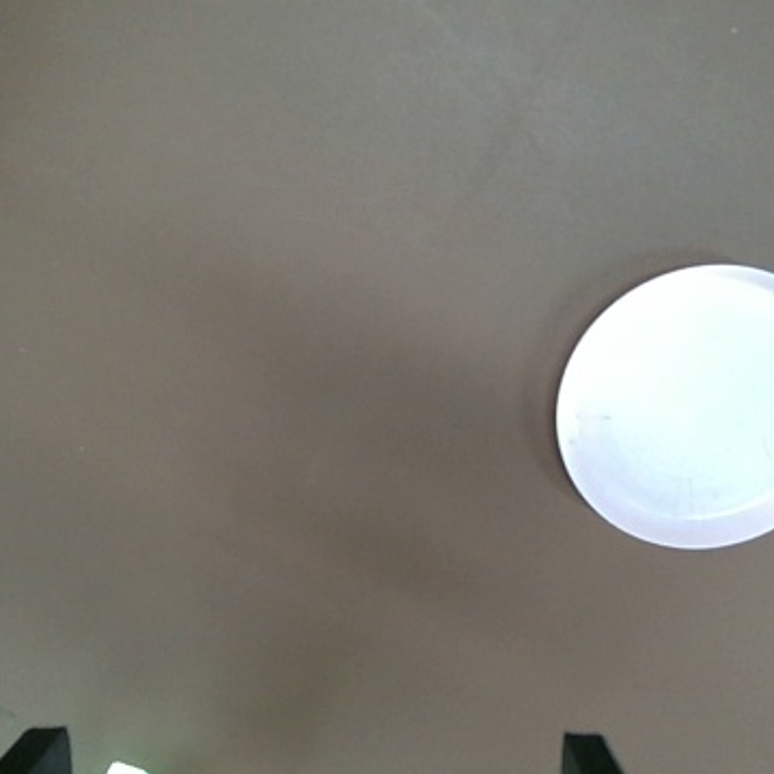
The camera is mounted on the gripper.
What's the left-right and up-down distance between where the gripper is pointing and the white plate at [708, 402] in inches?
right: 8.9, up: 1.8
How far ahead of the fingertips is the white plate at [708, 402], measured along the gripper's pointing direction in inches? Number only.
14.9
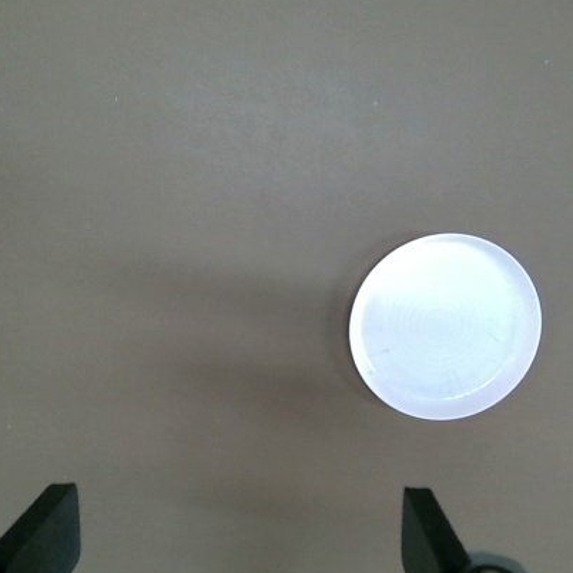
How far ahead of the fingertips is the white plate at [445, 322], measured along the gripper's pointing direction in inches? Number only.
15.0
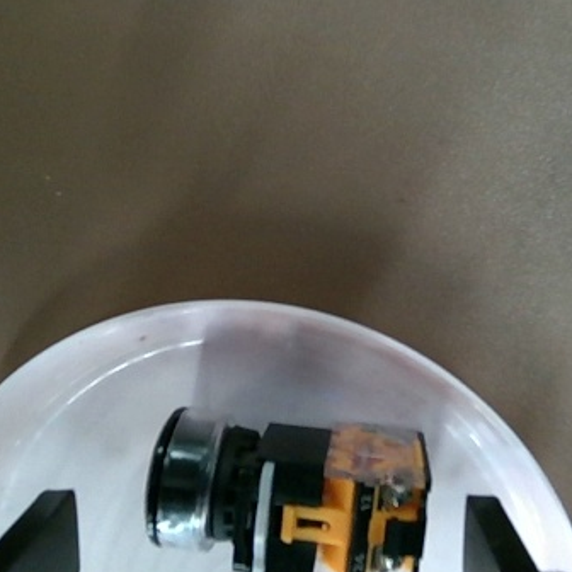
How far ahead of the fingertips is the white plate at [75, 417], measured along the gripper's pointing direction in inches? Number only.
0.9
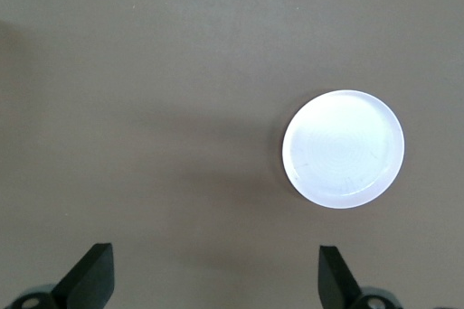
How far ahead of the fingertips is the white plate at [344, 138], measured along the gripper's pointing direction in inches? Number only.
14.9
